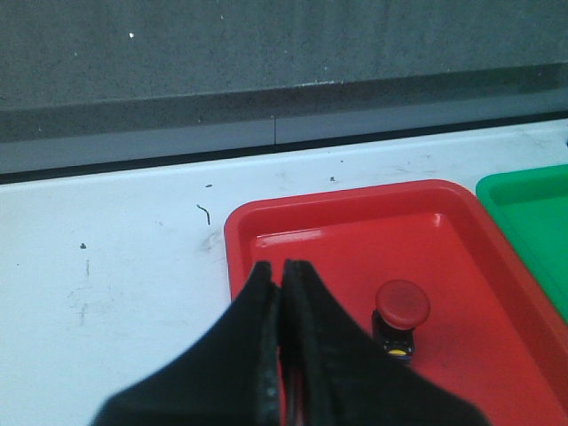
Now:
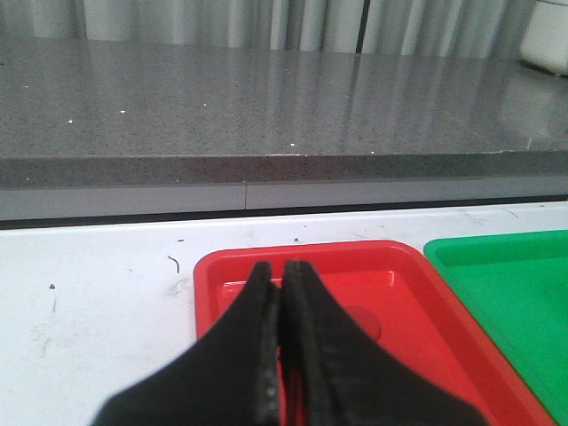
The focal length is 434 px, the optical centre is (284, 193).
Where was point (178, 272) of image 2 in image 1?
[209, 224]
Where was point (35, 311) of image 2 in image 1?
[69, 274]
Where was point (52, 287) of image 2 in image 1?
[83, 246]
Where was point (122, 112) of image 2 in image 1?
[131, 36]
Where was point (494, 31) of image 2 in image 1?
out of view
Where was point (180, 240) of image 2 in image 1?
[208, 186]
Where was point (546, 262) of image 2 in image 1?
out of view
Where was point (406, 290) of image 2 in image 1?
[454, 236]
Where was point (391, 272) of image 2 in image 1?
[437, 215]
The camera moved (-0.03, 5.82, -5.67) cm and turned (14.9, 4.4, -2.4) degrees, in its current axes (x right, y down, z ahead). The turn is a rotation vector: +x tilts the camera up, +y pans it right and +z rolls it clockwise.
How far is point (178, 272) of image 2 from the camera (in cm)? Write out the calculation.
Same point in image 1: (209, 224)
Lens distortion: small
With the camera's turn undone = (209, 224) rotated by (-14.9, -4.4, 2.4) degrees = (165, 340)
Shift in y = 340 − 272 = 68 px
Pixels from centre = 340 − 193 = 147 px
Depth = (focal length × move down − pixels from centre × move ahead) / shift = (434 × 5.82 − 147 × (-5.67)) / 68 = (2525.88 − (-833.49)) / 68 = 3359.37 / 68 = 49.4 cm
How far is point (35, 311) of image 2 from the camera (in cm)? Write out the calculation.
Same point in image 1: (69, 274)
Lens distortion: small
With the camera's turn undone = (69, 274) rotated by (-14.9, -4.4, 2.4) degrees = (-2, 395)
Shift in y = 395 − 311 = 84 px
Pixels from centre = 395 − 193 = 202 px
Depth = (focal length × move down − pixels from centre × move ahead) / shift = (434 × 5.82 − 202 × (-5.67)) / 84 = (2525.88 − (-1145.34)) / 84 = 3671.22 / 84 = 43.7 cm
